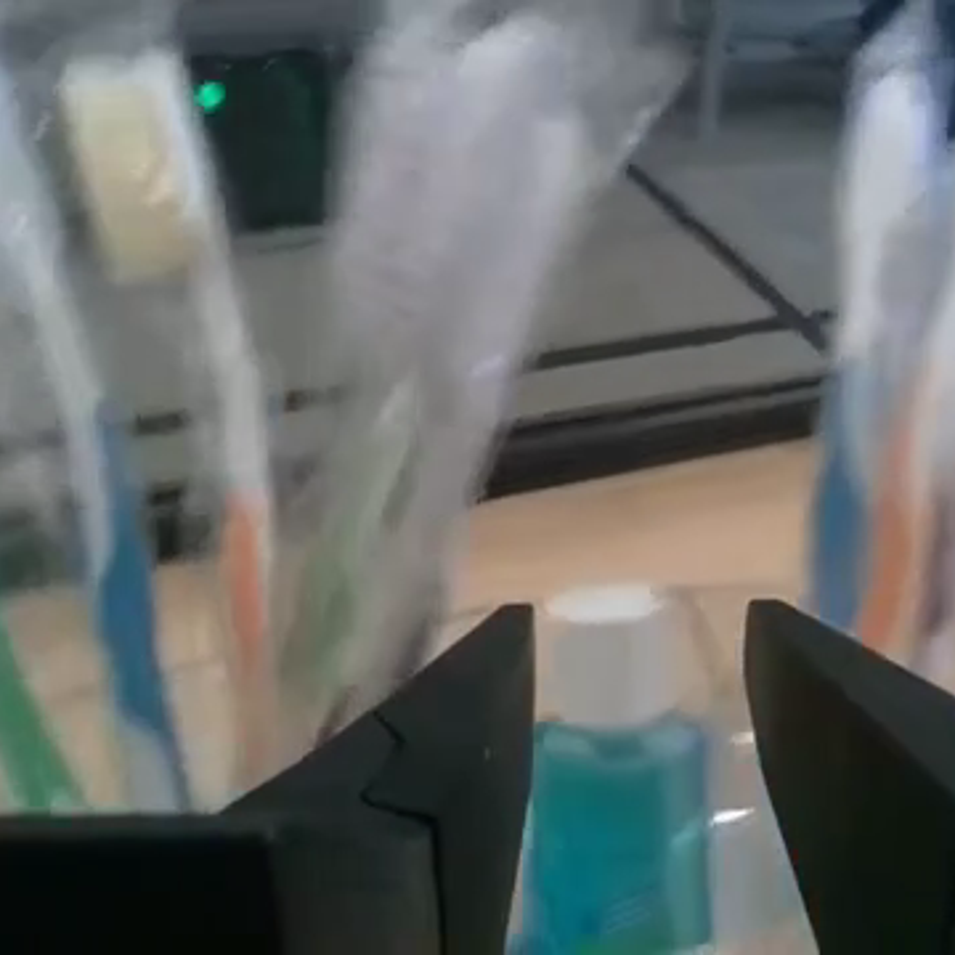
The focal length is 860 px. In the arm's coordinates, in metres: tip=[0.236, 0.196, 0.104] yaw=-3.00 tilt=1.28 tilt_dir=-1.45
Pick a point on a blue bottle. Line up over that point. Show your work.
Blue bottle: pixel (622, 799)
Going straight down, the gripper lands at: (605, 900)
Error right in the image ≈ 0.001 m
Error up in the image ≈ 0.010 m
Image right, in the arm's axes = (cos(yaw), sin(yaw)) = (cos(-3.00), sin(-3.00)) = (-0.990, -0.141)
Image up, in the arm's axes = (-sin(yaw), cos(yaw)) = (0.141, -0.990)
Move = error right * image right + error up * image up = 0.001 * (-0.990, -0.141) + 0.010 * (0.141, -0.990) = (0.000, -0.010) m
Target = tip + move = (0.236, 0.196) + (0.000, -0.010) = (0.236, 0.186) m
Distance to move = sqrt(0.000^2 + (-0.010)^2) = 0.010 m
Lined up already (within 0.02 m)? 0.010 < 0.02, so yes
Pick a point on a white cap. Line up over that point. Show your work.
White cap: pixel (614, 659)
Going straight down, the gripper lands at: (605, 900)
Error right in the image ≈ -0.001 m
Error up in the image ≈ 0.024 m
Image right, in the arm's axes = (cos(yaw), sin(yaw)) = (cos(-3.00), sin(-3.00)) = (-0.990, -0.141)
Image up, in the arm's axes = (-sin(yaw), cos(yaw)) = (0.141, -0.990)
Move = error right * image right + error up * image up = -0.001 * (-0.990, -0.141) + 0.024 * (0.141, -0.990) = (0.004, -0.024) m
Target = tip + move = (0.236, 0.196) + (0.004, -0.024) = (0.240, 0.172) m
Distance to move = sqrt(0.004^2 + (-0.024)^2) = 0.024 m
Lined up already (within 0.02 m)? 0.024 >= 0.02, so no
